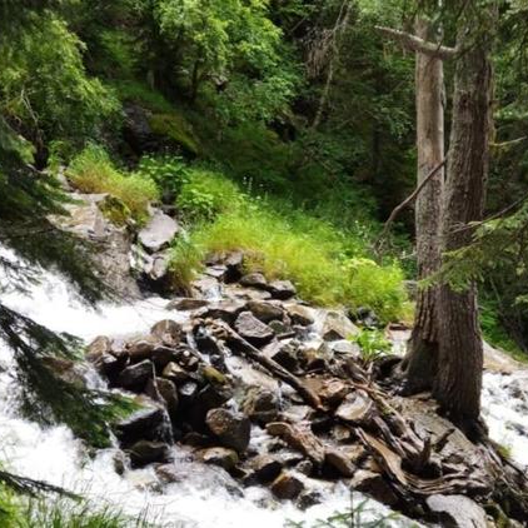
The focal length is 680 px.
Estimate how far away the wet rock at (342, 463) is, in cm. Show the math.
Edge pixels: (326, 450), (353, 474)
Actual size ≈ 29.0 cm
Apparent size = √((353 − 326)² + (474 − 450)²) = 36 px
Depth = focal length × actual size ÷ apparent size = 680 × 29.0 ÷ 36 = 547.8 cm
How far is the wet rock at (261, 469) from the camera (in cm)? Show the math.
Edge pixels: (245, 467), (284, 467)
Actual size ≈ 29.0 cm
Apparent size = 284 − 245 = 39 px
Depth = focal length × actual size ÷ apparent size = 680 × 29.0 ÷ 39 = 505.6 cm
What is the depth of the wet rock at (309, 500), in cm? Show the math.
Edge pixels: (297, 503), (321, 494)
Actual size ≈ 19.2 cm
Apparent size = √((321 − 297)² + (503 − 494)²) = 26 px
Depth = focal length × actual size ÷ apparent size = 680 × 19.2 ÷ 26 = 502.2 cm
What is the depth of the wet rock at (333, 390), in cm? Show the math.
Edge pixels: (317, 390), (350, 390)
Actual size ≈ 30.0 cm
Apparent size = 350 − 317 = 33 px
Depth = focal length × actual size ÷ apparent size = 680 × 30.0 ÷ 33 = 618.2 cm
